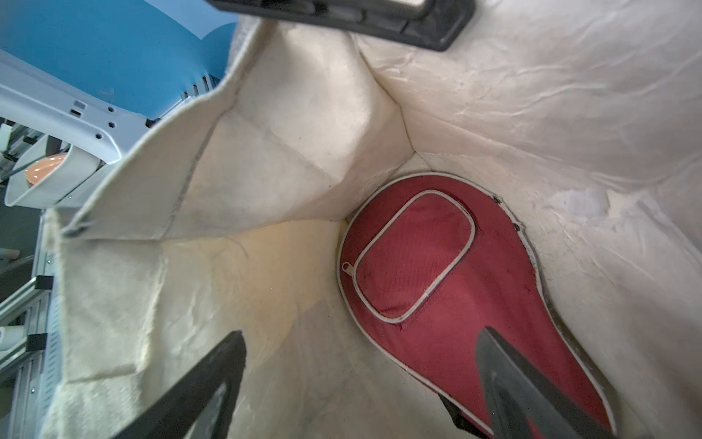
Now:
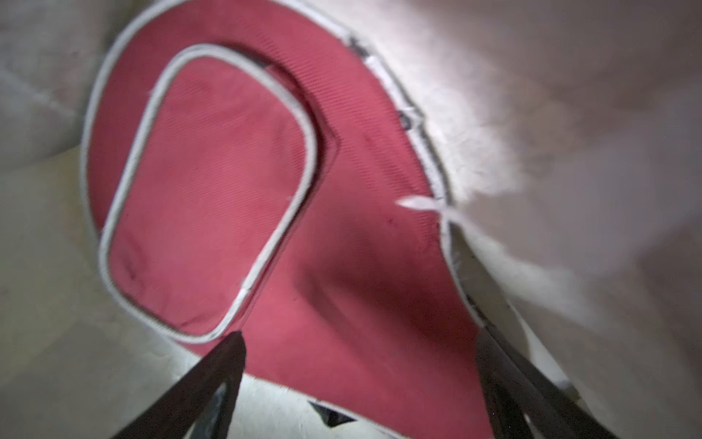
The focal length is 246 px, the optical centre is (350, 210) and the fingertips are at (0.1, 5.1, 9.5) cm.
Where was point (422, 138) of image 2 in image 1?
[524, 235]
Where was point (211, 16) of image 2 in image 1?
[431, 181]
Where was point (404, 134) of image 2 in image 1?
[516, 232]
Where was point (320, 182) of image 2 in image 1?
[473, 249]
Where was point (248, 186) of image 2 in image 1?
[436, 248]
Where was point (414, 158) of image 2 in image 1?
[520, 244]
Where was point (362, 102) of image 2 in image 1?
[496, 219]
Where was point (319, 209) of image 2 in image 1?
[469, 266]
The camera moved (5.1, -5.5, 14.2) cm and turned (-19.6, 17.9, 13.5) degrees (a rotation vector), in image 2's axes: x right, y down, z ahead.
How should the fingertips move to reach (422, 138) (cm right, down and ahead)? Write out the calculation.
Match in image 1: (524, 235)
Lens distortion: small, but non-square pixels can throw off triangulation
Depth ≈ 10.5 cm
Right of the camera ≈ 3.1 cm
Down from the camera ≈ -2.9 cm
From the fingertips = (right, down, depth) − fingertips = (3.1, -2.9, 10.5) − (0.1, 5.1, 9.5) = (3.0, -8.0, 1.0) cm
If I closed now, would that point be between the fingertips? no
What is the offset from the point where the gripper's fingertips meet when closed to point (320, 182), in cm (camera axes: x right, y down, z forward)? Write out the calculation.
Match in image 1: (473, 249)
Lens distortion: small
Without the rotation = (473, 249) rotated by (19.6, -17.9, -13.5) degrees = (385, 145)
Shift in x = 385 − 320 = 65 px
Pixels from centre = 385 − 350 = 35 px
Depth = (focal length × move right − pixels from centre × move ahead) ÷ shift = (246 × 5.1 − 35 × 14.2) ÷ 65 = (1254.6 − 497) ÷ 65 = 757.6 ÷ 65 = 11.7 cm
Right of the camera = (x − centre x) × depth ÷ focal length = (320 − 350) × 11.7 ÷ 246 = -1.4 cm
Down from the camera = (y − centre y) × depth ÷ focal length = (182 − 210) × 11.7 ÷ 246 = -1.3 cm
From the fingertips = (right, down, depth) − fingertips = (-1.4, -1.3, 11.7) − (0.1, 5.1, 9.5) = (-1.5, -6.4, 2.2) cm
If I closed now, would that point be between the fingertips? no
